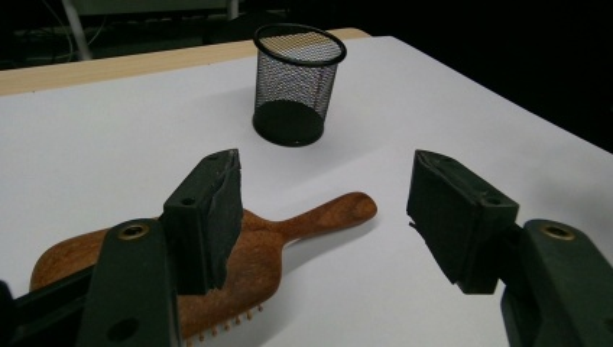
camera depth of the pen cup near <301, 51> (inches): 13.4
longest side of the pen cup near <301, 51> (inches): 4.9
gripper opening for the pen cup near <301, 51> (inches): 2.9
